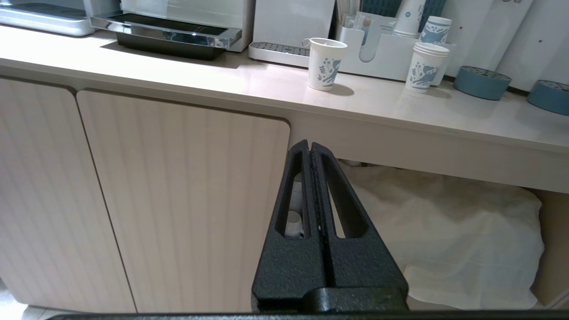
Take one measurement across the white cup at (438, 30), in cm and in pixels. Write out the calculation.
Actual size ≈ 5.6 cm
Edges: (424, 26), (447, 34)
Size in the image = √((447 - 424)² + (34 - 26)²) = 24 px
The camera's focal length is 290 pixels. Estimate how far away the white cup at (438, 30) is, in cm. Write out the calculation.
Depth = focal length · actual size / size in the image = 290 · 5.6 / 24 = 67.7 cm
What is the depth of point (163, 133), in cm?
56.0
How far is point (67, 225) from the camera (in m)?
0.731
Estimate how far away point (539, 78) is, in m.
0.762
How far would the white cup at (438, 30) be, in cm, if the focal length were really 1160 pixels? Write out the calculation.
Depth = focal length · actual size / size in the image = 1160 · 5.6 / 24 = 270.7 cm
